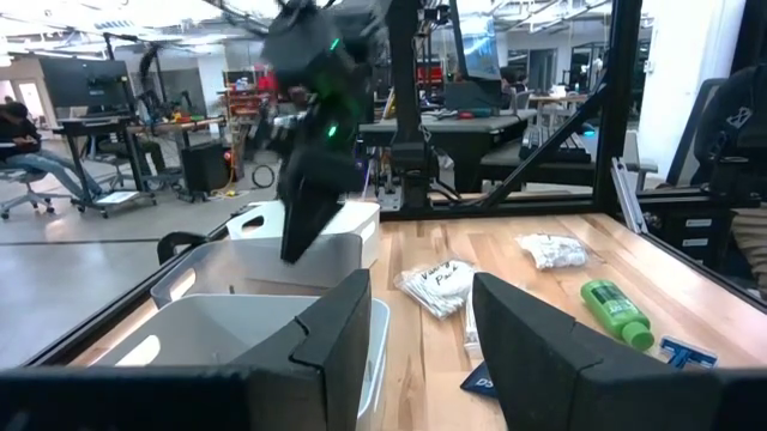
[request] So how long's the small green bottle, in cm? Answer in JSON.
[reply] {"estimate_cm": 8.7}
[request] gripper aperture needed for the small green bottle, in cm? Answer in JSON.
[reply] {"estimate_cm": 3.7}
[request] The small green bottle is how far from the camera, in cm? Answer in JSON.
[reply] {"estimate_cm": 37.6}
